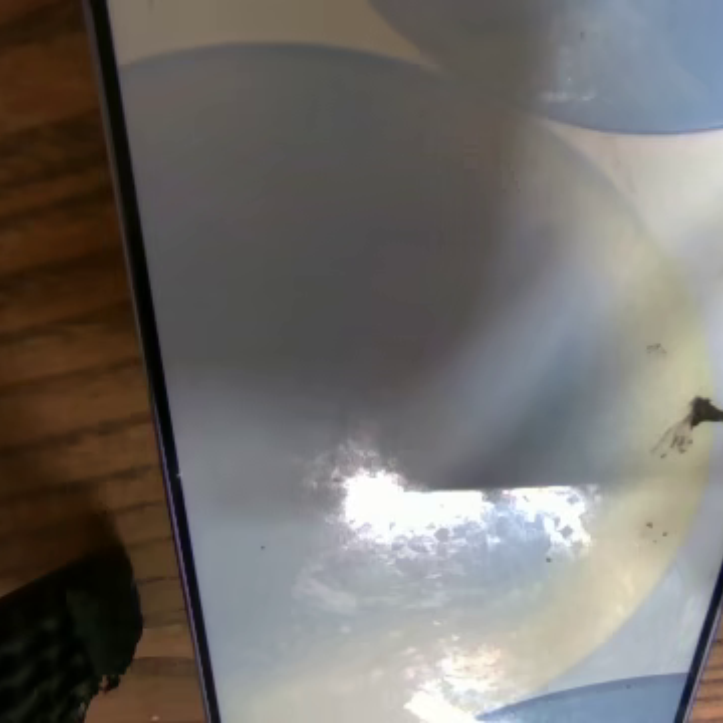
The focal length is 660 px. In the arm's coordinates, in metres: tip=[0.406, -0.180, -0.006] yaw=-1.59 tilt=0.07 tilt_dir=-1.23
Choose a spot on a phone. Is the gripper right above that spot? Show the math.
Phone: pixel (485, 203)
Going straight down, the gripper lands at: (414, 594)
Gap right in the image ≈ 0.007 m
Gap up in the image ≈ 0.056 m
Image right, in the arm's axes = (cos(yaw), sin(yaw)) = (cos(-1.59), sin(-1.59)) = (-0.019, -1.000)
Image up, in the arm's axes = (-sin(yaw), cos(yaw)) = (1.000, -0.019)
Move = gap right × image right + gap up × image up = 0.007 × (-0.019, -1.000) + 0.056 × (1.000, -0.019) = (0.056, -0.008) m
Goal = tip + move = (0.406, -0.180) + (0.056, -0.008) = (0.462, -0.188) m
Length of the move = √(0.056² + (-0.008)²) = 0.057 m
Lined up (within 0.02 m)? 0.057 ≥ 0.02, so no
